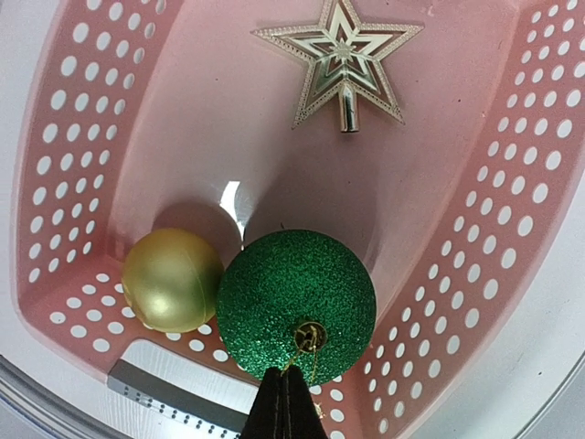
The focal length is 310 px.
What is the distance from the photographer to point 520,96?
0.123 m

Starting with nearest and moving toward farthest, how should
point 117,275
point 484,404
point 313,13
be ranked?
point 313,13 → point 117,275 → point 484,404

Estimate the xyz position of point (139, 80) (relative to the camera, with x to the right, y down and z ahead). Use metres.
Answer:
(-0.083, -0.079, 0.152)

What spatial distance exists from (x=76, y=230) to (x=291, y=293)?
0.128 metres

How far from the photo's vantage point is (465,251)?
5.38 inches

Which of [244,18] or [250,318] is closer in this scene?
[250,318]

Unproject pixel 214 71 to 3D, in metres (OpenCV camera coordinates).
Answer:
(-0.040, -0.082, 0.159)

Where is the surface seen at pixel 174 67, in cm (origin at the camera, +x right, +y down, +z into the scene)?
(-6.5, -8.8, 15.9)

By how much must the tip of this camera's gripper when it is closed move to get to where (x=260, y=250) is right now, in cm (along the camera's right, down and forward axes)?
(-1.1, -3.9, 4.2)

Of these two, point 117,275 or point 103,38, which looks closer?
point 103,38

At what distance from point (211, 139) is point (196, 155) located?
1.3 centimetres

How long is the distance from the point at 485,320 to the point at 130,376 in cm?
16.1

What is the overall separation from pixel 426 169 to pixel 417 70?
56 mm

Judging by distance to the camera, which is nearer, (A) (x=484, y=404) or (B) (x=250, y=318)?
(B) (x=250, y=318)

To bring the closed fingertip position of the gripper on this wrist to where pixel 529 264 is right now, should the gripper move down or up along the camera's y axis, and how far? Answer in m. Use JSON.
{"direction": "up", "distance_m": 0.035}

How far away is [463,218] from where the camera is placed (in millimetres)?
148

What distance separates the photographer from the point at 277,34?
0.150 m

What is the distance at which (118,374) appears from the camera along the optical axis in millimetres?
123

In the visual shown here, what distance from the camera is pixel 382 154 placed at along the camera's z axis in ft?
0.538

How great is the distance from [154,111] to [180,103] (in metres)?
0.017

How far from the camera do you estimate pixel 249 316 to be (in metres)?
0.128

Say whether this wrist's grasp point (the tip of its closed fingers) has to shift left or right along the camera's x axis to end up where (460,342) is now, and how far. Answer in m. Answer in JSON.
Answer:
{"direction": "right", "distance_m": 0.076}

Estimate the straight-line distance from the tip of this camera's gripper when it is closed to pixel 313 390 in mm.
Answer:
87

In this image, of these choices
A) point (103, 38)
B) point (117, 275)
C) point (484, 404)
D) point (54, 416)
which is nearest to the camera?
point (103, 38)

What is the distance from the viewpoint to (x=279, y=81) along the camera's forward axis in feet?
0.518

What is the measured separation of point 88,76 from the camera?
0.371 feet

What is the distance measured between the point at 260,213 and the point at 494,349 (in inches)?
8.18
